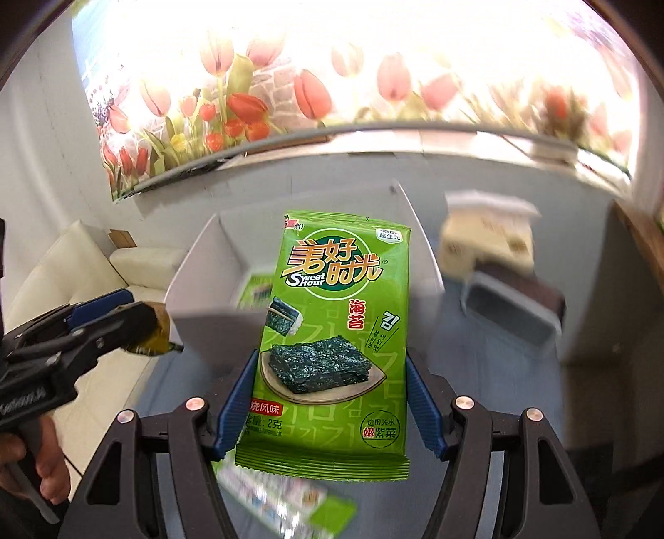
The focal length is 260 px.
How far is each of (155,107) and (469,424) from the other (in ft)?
2.341

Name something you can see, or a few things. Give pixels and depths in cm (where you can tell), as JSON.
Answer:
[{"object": "yellow packet", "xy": [159, 331]}, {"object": "green seaweed packet", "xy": [336, 331], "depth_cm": 11.2}, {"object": "cream box", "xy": [486, 236], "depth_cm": 28.6}, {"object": "grey tray", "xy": [511, 315], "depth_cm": 24.1}]

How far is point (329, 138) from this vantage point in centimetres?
51.8

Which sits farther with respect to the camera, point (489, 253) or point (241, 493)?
point (489, 253)

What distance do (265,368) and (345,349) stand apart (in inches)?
1.40

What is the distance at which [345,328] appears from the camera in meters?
0.113

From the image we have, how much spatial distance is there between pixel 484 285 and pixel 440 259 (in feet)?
0.301

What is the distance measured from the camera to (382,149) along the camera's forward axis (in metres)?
0.442

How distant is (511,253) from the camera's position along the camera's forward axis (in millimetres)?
263

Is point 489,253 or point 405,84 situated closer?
point 489,253

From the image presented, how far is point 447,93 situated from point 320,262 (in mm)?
408

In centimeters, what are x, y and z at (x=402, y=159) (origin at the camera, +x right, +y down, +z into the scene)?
(13.1, -20.5, 43.3)

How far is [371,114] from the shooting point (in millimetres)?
386

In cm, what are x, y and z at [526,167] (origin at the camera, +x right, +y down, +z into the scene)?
(36.3, -19.8, 34.8)

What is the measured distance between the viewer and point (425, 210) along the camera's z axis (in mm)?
485

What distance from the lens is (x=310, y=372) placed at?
10.0 centimetres

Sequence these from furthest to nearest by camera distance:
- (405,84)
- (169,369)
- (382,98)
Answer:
(382,98) > (405,84) > (169,369)

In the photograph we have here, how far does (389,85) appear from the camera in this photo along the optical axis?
0.340 metres
